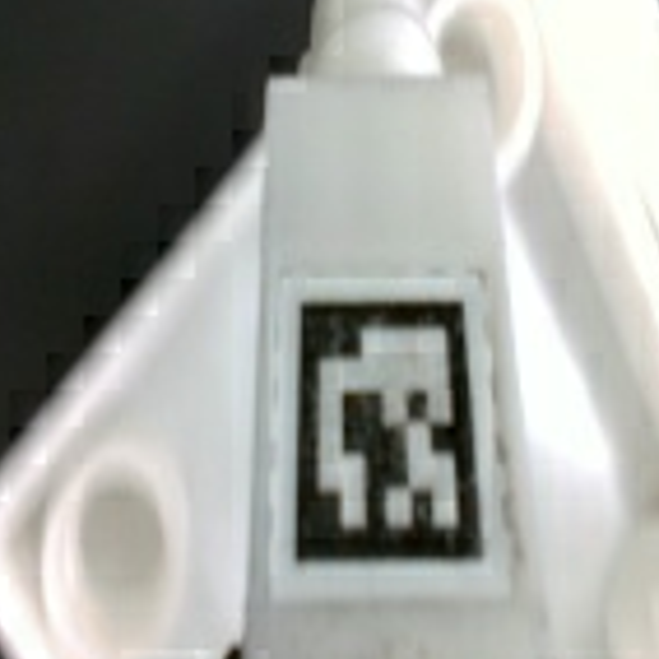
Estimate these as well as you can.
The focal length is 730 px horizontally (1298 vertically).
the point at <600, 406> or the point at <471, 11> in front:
the point at <471, 11>
